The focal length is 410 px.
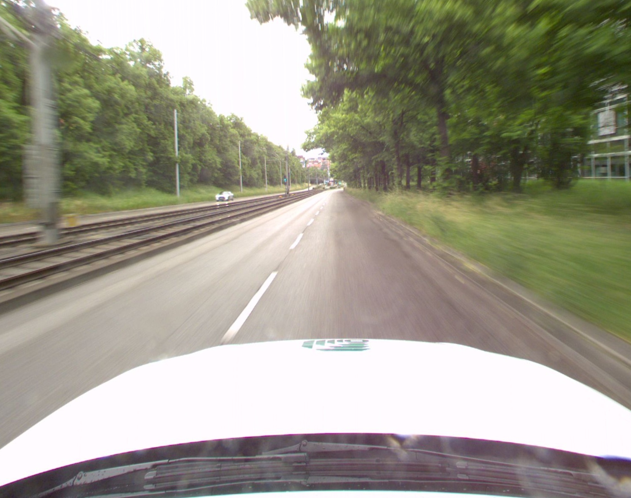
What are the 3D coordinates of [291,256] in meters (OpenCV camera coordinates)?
(-0.51, 0.13, 9.03)

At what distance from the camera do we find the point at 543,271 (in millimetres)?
4602

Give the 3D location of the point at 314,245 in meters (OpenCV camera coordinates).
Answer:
(-0.03, -0.13, 10.74)

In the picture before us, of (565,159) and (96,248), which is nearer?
(96,248)

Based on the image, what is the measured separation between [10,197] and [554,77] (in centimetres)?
3273

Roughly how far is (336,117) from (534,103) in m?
17.0

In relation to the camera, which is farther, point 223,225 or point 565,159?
point 565,159

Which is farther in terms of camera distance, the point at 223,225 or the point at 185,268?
the point at 223,225

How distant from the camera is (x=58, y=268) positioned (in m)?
7.92

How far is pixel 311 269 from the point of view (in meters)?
7.61

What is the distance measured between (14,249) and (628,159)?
26.2 meters

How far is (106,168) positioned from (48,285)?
3436 centimetres

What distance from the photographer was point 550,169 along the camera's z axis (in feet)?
78.2

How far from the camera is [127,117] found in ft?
129

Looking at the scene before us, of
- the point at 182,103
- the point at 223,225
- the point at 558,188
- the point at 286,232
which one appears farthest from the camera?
the point at 182,103

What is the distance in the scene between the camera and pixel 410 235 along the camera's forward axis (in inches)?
449

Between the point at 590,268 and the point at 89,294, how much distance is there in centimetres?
662

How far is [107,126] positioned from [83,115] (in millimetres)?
9107

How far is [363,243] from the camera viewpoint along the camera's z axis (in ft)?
35.4

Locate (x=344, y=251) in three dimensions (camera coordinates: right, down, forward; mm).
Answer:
(682, 33, 9502)

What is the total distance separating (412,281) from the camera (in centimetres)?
653

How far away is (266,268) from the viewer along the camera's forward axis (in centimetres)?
777

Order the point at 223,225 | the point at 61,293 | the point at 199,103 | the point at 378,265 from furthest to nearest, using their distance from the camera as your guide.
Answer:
the point at 199,103 > the point at 223,225 > the point at 378,265 > the point at 61,293
